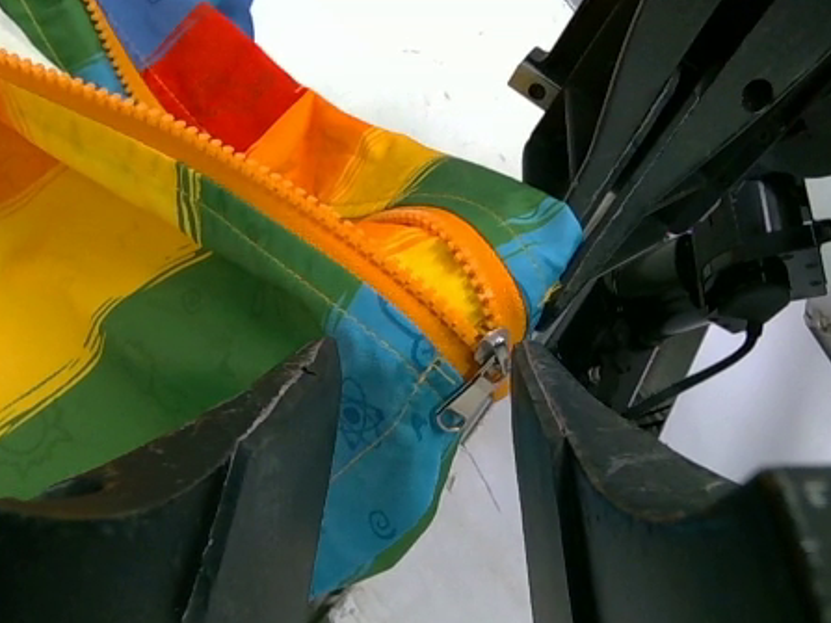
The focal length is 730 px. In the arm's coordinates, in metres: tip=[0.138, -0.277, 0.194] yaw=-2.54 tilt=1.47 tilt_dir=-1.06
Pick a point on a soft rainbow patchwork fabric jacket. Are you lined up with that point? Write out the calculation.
Soft rainbow patchwork fabric jacket: pixel (225, 237)
Going straight down, the gripper lands at: (366, 383)
Gap right in the image ≈ -0.030 m
Gap up in the image ≈ 0.036 m
Image right, in the arm's axes = (cos(yaw), sin(yaw)) = (cos(-2.54), sin(-2.54)) = (-0.824, -0.566)
Image up, in the arm's axes = (-sin(yaw), cos(yaw)) = (0.566, -0.824)
Move = gap right · image right + gap up · image up = -0.030 · (-0.824, -0.566) + 0.036 · (0.566, -0.824) = (0.045, -0.013) m
Target = tip + move = (0.138, -0.277) + (0.045, -0.013) = (0.183, -0.290) m
Distance to move = √(0.045² + (-0.013)²) = 0.047 m
Lined up (within 0.02 m)? 0.047 ≥ 0.02, so no
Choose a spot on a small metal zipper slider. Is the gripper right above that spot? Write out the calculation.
Small metal zipper slider: pixel (469, 404)
Going straight down, the gripper lands at: (366, 383)
Gap right in the image ≈ 0.022 m
Gap up in the image ≈ -0.002 m
Image right, in the arm's axes = (cos(yaw), sin(yaw)) = (cos(-2.54), sin(-2.54)) = (-0.824, -0.566)
Image up, in the arm's axes = (-sin(yaw), cos(yaw)) = (0.566, -0.824)
Move = gap right · image right + gap up · image up = 0.022 · (-0.824, -0.566) + (-0.002) · (0.566, -0.824) = (-0.019, -0.011) m
Target = tip + move = (0.138, -0.277) + (-0.019, -0.011) = (0.119, -0.288) m
Distance to move = √((-0.019)² + (-0.011)²) = 0.022 m
Lined up (within 0.02 m)? 0.022 ≥ 0.02, so no
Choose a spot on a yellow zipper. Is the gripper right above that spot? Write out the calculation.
Yellow zipper: pixel (138, 116)
Going straight down, the gripper lands at: (366, 383)
Gap right in the image ≈ -0.059 m
Gap up in the image ≈ 0.052 m
Image right, in the arm's axes = (cos(yaw), sin(yaw)) = (cos(-2.54), sin(-2.54)) = (-0.824, -0.566)
Image up, in the arm's axes = (-sin(yaw), cos(yaw)) = (0.566, -0.824)
Move = gap right · image right + gap up · image up = -0.059 · (-0.824, -0.566) + 0.052 · (0.566, -0.824) = (0.078, -0.009) m
Target = tip + move = (0.138, -0.277) + (0.078, -0.009) = (0.216, -0.286) m
Distance to move = √(0.078² + (-0.009)²) = 0.079 m
Lined up (within 0.02 m)? 0.079 ≥ 0.02, so no
